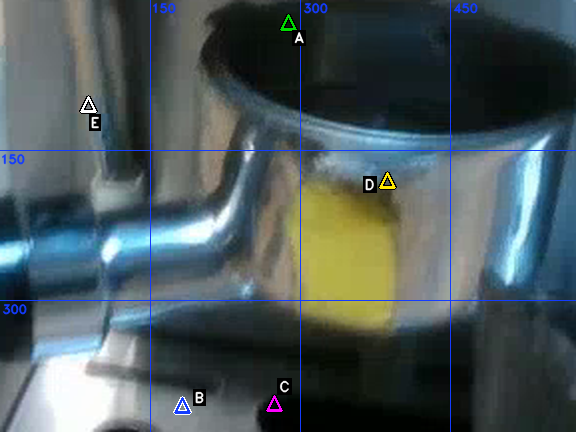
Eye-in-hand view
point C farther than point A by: 4.8 cm
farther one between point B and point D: point B
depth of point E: 29.4 cm
